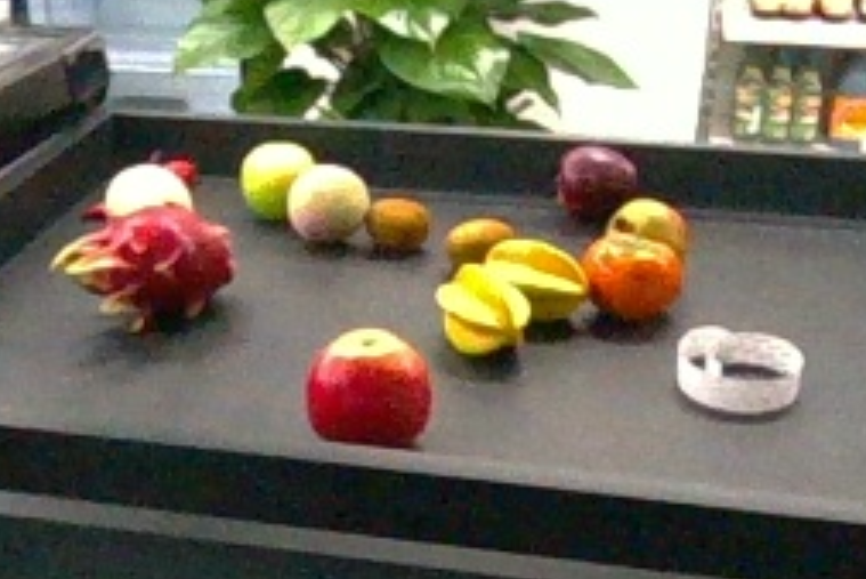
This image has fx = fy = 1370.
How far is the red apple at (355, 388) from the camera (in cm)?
101.4
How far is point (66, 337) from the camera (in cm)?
120.3
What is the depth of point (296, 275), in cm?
131.7
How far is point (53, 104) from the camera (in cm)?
149.6
